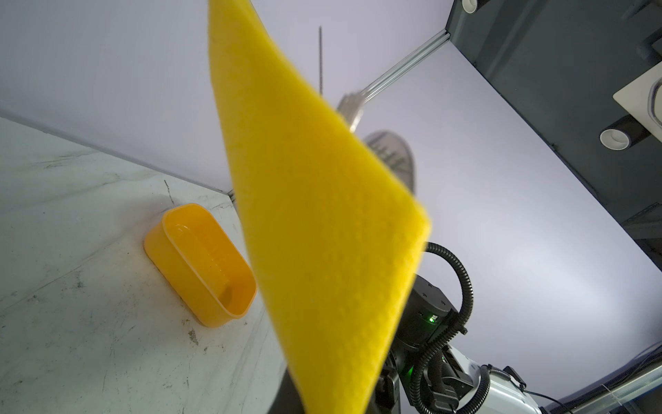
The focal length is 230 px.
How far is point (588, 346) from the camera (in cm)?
61.3
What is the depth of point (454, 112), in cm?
76.8
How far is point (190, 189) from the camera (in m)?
0.66
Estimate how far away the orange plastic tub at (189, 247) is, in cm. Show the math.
Real size ≈ 15.9 cm
Opposite edges: (174, 288), (231, 242)
Size in the image = √((231 - 174)² + (288 - 242)²) = 73 px
Depth = focal length × real size / size in the image = 230 × 15.9 / 73 = 50.1 cm
